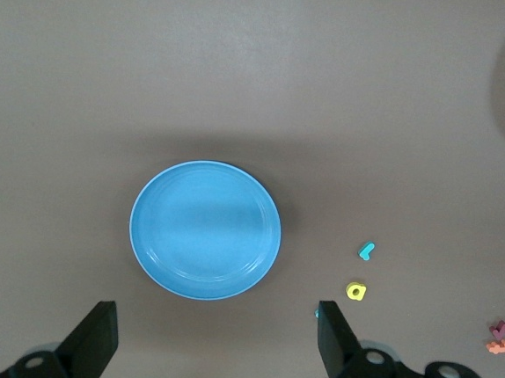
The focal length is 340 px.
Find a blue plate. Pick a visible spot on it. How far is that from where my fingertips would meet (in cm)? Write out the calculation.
Where the fingertips would meet: pixel (218, 308), depth ≈ 16.4 cm
Blue plate: pixel (205, 223), depth ≈ 46.7 cm
Ahead = object depth - fingertip depth = 46.7 - 16.4 = 30.3 cm
Right of the fingertips ≈ -3.7 cm
Down from the fingertips ≈ -0.2 cm
Straight-line distance = √(ahead² + right² + down²) = √(30.3² + (-3.7)² + (-0.2)²) = 30.5 cm
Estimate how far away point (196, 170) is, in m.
0.444
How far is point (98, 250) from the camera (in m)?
0.480
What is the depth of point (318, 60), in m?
0.413
